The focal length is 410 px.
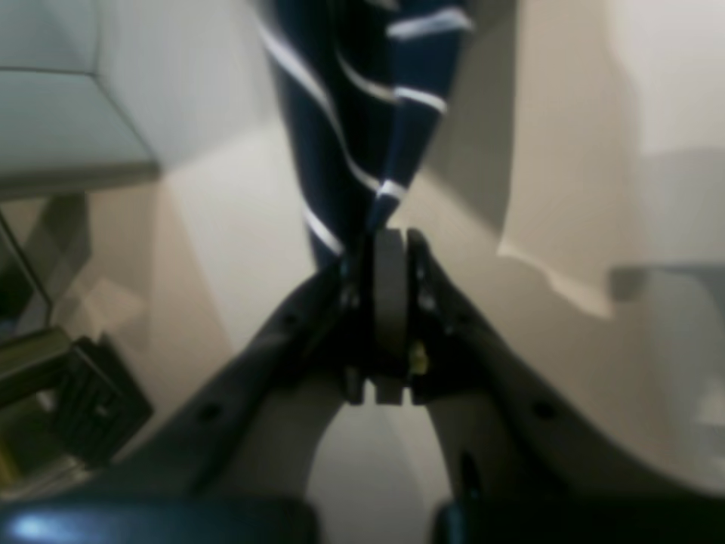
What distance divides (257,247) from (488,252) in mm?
173

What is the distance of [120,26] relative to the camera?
1.023 feet

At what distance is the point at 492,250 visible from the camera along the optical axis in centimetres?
18.7

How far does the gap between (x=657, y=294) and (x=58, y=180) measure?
36.4 centimetres

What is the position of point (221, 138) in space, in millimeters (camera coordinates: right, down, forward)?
(-94, -90, 282)

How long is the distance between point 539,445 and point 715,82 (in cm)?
13.4

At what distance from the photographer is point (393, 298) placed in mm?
96

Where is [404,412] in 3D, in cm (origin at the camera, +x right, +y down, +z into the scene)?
(2.7, 8.8, 25.6)

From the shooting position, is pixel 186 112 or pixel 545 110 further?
pixel 186 112

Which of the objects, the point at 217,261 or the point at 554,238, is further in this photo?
the point at 217,261

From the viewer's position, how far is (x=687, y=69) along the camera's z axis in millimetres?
123

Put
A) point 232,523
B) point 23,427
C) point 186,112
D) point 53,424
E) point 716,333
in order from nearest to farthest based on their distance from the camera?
point 232,523, point 716,333, point 186,112, point 53,424, point 23,427

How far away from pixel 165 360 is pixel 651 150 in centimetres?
47.0

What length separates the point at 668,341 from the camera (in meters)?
0.151

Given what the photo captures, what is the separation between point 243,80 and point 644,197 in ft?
0.719

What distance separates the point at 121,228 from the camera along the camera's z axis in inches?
16.65

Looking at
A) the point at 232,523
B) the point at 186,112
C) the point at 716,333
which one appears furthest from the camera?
the point at 186,112

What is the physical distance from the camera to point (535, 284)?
0.586 ft

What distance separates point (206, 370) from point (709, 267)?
399mm

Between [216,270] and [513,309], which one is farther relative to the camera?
[216,270]

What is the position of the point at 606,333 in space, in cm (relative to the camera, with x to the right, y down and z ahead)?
(10.1, 2.6, 16.5)

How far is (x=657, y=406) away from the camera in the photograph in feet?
0.529

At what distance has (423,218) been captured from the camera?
20.4cm
